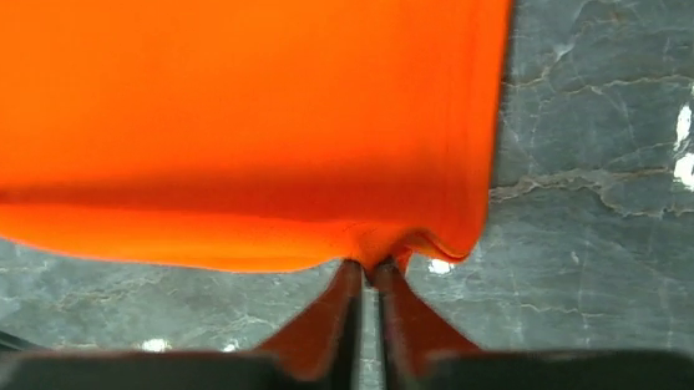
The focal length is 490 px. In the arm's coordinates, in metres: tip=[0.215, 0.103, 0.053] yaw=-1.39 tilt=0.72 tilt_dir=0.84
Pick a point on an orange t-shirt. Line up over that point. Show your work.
Orange t-shirt: at (233, 80)
Going straight down, the gripper lands at: (422, 217)
Gap right in the image ≈ -0.088 m
Gap up in the image ≈ 0.048 m
Image right, in the arm's axes = (cos(yaw), sin(yaw)) = (cos(-1.39), sin(-1.39)) = (0.180, -0.984)
Image up, in the arm's axes = (-sin(yaw), cos(yaw)) = (0.984, 0.180)
Move = gap right × image right + gap up × image up = -0.088 × (0.180, -0.984) + 0.048 × (0.984, 0.180) = (0.031, 0.095) m
New position = tip + move = (0.215, 0.103) + (0.031, 0.095) = (0.246, 0.198) m
Length of the move = √(0.031² + 0.095²) = 0.100 m
Already lined up (within 0.02 m)? 0.100 ≥ 0.02, so no
